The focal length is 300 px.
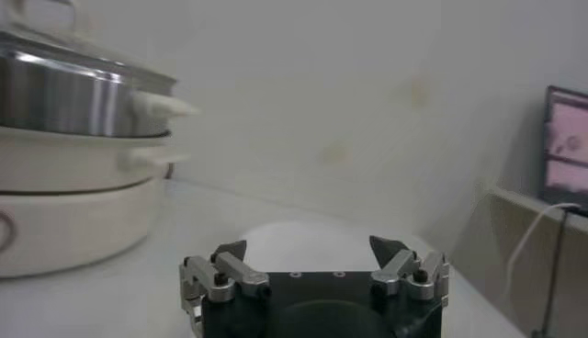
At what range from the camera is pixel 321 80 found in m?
0.678

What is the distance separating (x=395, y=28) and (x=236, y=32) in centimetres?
35.1

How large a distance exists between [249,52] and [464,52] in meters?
0.486

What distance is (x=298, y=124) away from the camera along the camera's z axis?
69.3 centimetres

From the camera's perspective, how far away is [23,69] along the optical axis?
245 millimetres

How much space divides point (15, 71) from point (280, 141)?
493 mm

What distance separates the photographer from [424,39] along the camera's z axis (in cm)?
67.2

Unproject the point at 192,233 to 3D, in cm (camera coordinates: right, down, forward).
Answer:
(-16.2, 9.2, 47.1)

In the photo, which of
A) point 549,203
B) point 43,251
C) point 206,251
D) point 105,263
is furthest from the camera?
point 549,203

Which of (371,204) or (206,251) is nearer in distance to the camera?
(206,251)

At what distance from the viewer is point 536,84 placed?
2.309 feet

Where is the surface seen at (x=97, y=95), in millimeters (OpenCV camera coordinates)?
(-189, -76, 286)

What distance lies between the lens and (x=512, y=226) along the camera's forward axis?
0.737 meters

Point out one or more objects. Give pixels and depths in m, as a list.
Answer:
- steamer (70,96): 0.269 m

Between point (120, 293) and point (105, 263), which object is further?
point (105, 263)

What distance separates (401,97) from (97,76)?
23.64 inches

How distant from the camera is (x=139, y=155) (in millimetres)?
325

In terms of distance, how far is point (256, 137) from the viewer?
69.2cm
